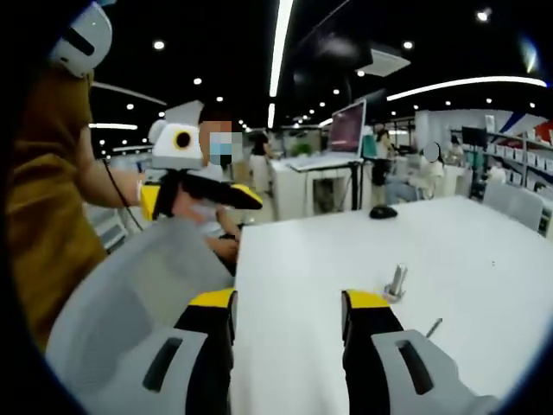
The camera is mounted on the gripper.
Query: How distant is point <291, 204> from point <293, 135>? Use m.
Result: 2.964 meters
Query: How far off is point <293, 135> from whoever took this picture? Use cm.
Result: 459.4 centimeters
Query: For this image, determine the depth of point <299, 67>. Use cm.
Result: 75.1 centimeters
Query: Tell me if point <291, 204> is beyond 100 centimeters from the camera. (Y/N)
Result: Y
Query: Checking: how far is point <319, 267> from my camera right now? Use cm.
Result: 35.4 centimeters
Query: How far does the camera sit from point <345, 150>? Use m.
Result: 0.743 meters
